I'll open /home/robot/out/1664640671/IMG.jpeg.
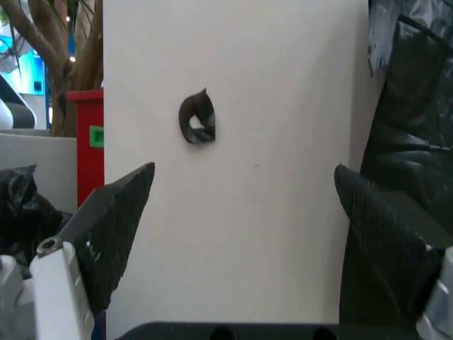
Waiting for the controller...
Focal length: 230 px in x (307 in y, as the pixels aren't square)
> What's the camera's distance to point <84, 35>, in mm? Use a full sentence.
The depth of point <84, 35> is 756 mm.
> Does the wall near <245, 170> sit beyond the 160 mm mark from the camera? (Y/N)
Y
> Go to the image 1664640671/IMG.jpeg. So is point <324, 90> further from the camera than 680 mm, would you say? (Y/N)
N
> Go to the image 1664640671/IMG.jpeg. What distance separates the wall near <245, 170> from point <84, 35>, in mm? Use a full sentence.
The wall near <245, 170> and point <84, 35> are 706 mm apart.
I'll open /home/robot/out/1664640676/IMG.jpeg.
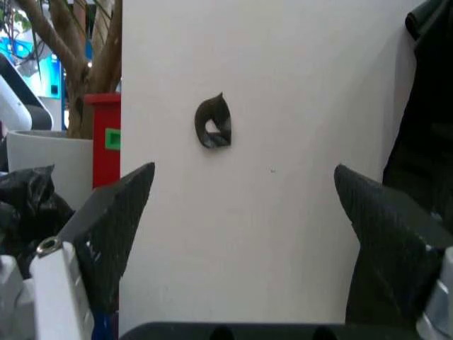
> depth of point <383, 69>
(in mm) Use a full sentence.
Seen from the camera, point <383, 69> lies at a depth of 345 mm.
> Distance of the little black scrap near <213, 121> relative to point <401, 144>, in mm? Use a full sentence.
The little black scrap near <213, 121> lies at a distance from point <401, 144> of about 285 mm.
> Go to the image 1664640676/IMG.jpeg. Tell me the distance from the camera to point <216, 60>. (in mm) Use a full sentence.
The distance between the lens and point <216, 60> is 379 mm.
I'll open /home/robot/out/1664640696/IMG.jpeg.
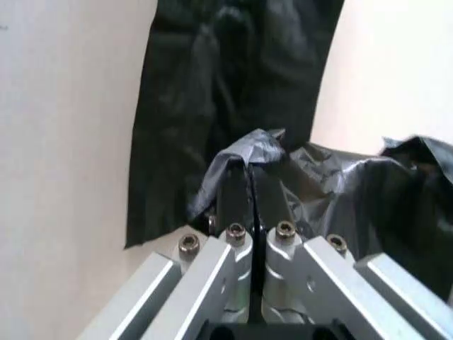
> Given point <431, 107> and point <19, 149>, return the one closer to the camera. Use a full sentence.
Of the two, point <431, 107> and point <19, 149>, the one nearest the camera is point <19, 149>.
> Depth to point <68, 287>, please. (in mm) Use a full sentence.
The distance between the camera and point <68, 287> comes out to 350 mm.
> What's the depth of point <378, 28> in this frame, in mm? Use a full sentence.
The camera sees point <378, 28> at a depth of 482 mm.
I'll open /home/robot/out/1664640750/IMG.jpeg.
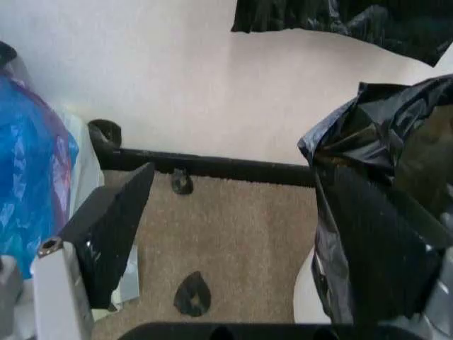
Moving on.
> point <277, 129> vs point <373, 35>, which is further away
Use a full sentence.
For point <277, 129> versus point <373, 35>, the deeper object is point <277, 129>.
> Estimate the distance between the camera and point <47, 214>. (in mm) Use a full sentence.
The depth at point <47, 214> is 296 mm.
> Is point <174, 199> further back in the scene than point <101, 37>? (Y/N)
Y
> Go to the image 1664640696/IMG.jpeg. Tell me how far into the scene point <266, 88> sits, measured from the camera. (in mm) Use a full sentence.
Along the camera's viewing axis, point <266, 88> is 354 mm out.
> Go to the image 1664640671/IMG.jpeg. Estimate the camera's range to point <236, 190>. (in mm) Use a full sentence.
Point <236, 190> has a depth from the camera of 394 mm.
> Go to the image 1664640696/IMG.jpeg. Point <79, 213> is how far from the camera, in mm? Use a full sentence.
Point <79, 213> appears at a camera distance of 330 mm.
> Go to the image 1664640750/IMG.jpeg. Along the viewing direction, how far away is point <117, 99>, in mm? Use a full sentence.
The camera is separated from point <117, 99> by 433 mm.
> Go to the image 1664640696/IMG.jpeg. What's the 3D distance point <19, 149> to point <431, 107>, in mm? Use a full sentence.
The actual distance between point <19, 149> and point <431, 107> is close to 918 mm.
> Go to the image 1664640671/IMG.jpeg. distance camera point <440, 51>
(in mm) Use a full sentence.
Point <440, 51> lies at roughly 275 mm from the camera.
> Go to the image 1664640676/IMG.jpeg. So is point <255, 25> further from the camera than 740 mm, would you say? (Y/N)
N
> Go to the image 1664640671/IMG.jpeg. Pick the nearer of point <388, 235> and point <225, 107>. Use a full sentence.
Of point <388, 235> and point <225, 107>, nearest the camera position is point <388, 235>.
